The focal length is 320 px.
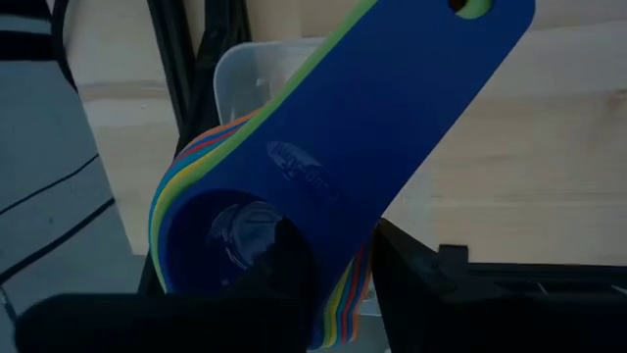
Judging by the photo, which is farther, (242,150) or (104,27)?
(104,27)

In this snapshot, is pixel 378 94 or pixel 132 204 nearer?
pixel 378 94

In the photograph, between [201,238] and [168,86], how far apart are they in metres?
0.226

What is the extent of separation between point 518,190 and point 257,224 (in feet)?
0.848

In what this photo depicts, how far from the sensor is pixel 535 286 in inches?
11.66

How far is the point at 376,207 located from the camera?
8.4cm

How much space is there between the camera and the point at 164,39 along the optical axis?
0.882ft

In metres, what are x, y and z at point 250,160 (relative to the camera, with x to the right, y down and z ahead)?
(-0.018, -0.005, 0.086)

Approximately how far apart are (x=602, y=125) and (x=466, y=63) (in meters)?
0.255

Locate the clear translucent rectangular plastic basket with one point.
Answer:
(246, 73)

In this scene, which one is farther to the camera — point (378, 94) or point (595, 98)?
point (595, 98)

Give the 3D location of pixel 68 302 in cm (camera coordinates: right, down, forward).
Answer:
(-2.7, 1.4, 3.5)

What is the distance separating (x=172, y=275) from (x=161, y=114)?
24.3cm

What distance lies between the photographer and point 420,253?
0.254ft

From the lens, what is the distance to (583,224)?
0.905 feet

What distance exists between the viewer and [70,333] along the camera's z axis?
1.40 inches

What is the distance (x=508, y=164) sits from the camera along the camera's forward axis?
10.60 inches

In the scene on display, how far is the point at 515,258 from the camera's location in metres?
0.298
